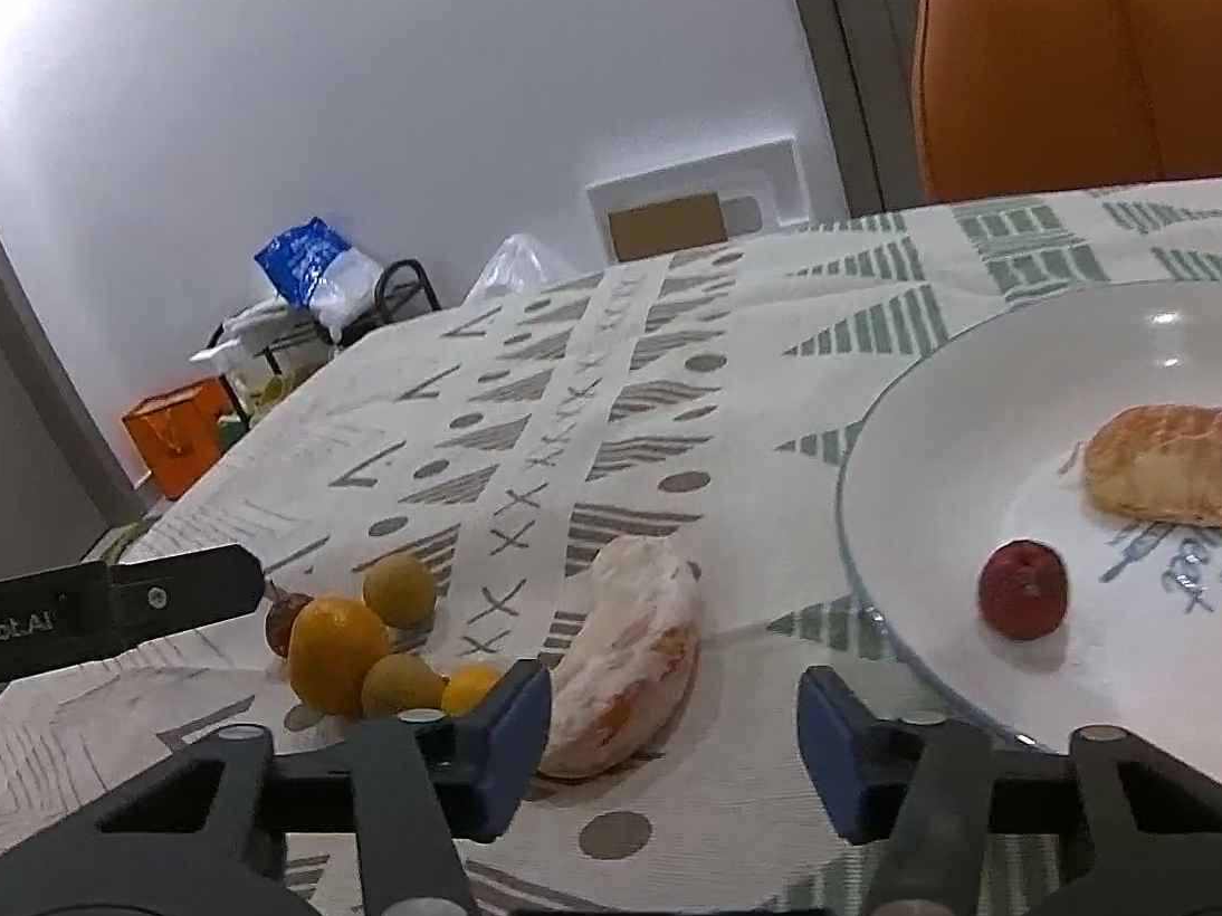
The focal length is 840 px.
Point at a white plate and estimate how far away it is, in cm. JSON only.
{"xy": [1165, 642], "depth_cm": 17.9}
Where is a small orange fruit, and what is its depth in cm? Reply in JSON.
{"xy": [334, 642], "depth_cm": 24.2}
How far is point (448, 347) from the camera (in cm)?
51.6
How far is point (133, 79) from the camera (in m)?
1.727
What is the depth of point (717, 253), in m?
0.507
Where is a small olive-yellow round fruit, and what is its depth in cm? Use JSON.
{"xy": [397, 588], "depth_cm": 27.7}
